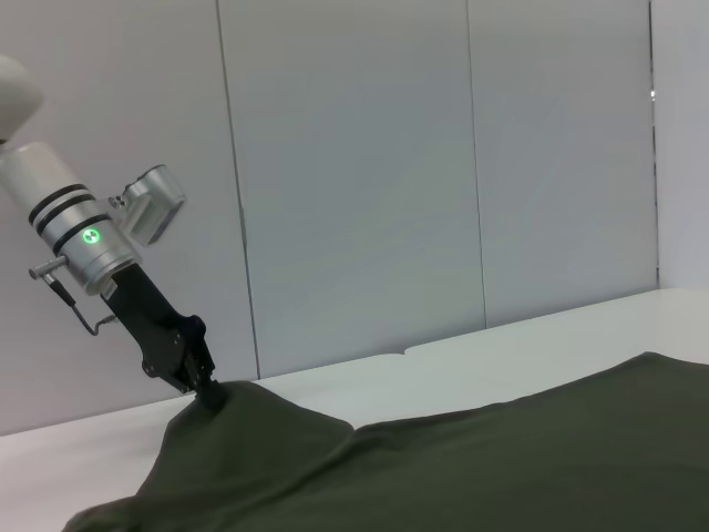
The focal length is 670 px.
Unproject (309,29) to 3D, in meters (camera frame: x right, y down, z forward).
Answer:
(-0.069, -0.322, 0.910)

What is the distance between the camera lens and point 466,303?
3.522ft

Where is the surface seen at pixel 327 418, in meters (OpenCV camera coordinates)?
(-0.034, 0.151, 0.673)

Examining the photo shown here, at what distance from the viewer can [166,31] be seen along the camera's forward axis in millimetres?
821

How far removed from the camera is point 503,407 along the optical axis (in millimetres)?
690

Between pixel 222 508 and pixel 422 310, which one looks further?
pixel 422 310

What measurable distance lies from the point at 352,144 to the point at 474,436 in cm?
48.7

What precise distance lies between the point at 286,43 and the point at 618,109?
2.067ft

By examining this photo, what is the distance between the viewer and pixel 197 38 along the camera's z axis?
0.839 m

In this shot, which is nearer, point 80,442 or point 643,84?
point 80,442

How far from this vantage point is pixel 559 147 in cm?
114.2

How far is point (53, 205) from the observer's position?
2.064 feet

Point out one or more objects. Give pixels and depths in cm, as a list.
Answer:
- grey panelled wall (355, 166): 95.7 cm

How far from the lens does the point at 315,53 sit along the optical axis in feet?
3.005

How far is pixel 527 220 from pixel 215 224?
0.533 meters

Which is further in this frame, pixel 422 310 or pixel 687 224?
pixel 687 224

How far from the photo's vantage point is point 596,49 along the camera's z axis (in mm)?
1159

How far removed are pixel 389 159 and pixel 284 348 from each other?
0.314 m
